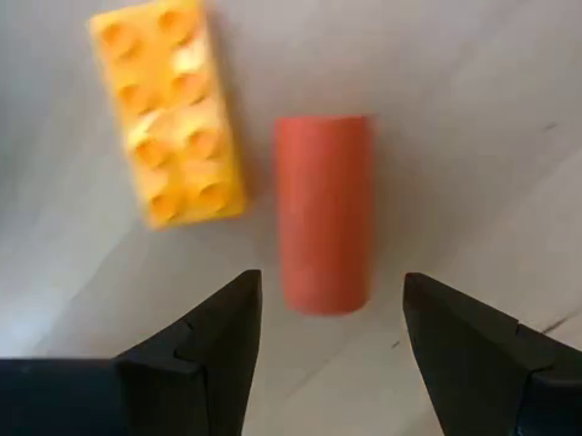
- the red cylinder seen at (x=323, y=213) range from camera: 5 inches.
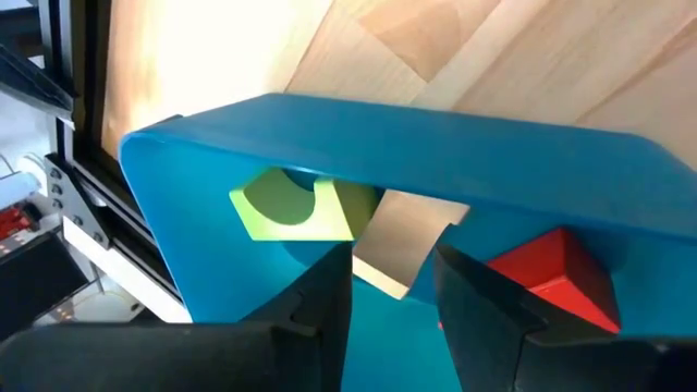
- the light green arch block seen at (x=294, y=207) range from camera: 7 inches.
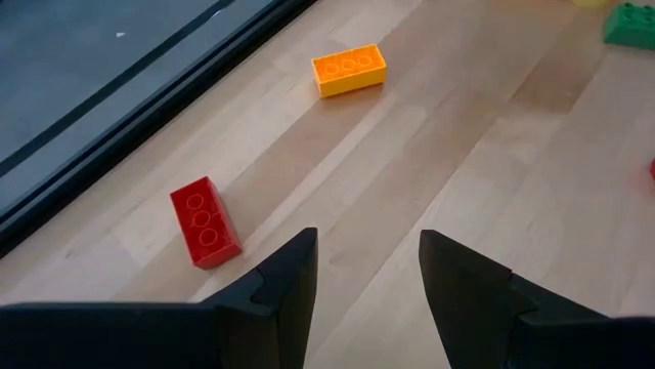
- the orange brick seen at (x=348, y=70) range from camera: 12 inches.
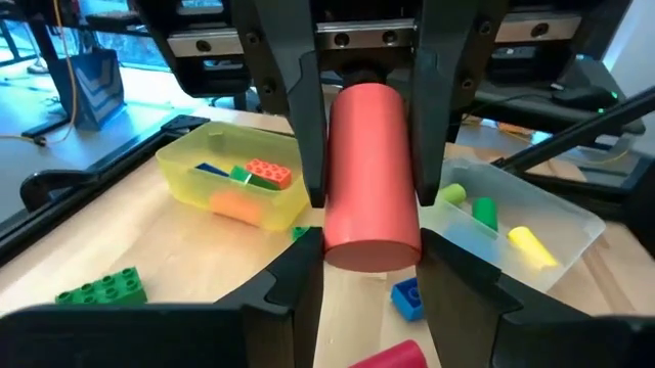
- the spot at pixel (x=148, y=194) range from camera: 17 inches.
